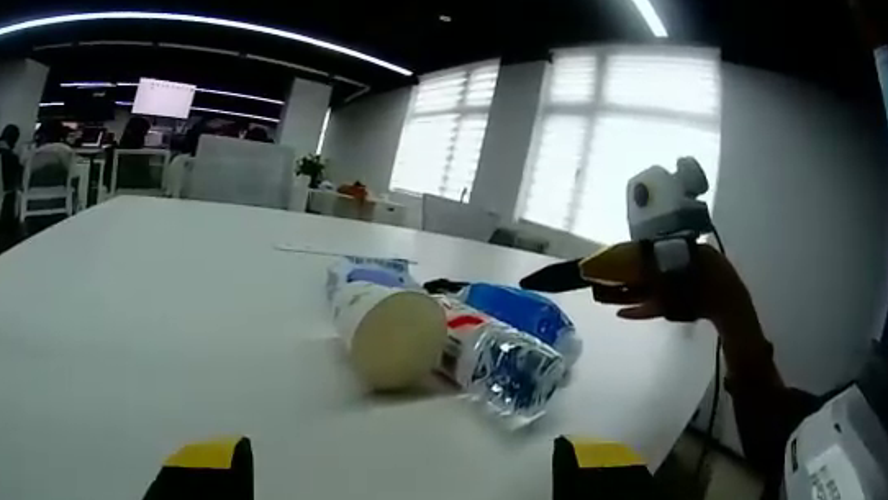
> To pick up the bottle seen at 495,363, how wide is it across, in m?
around 0.061 m
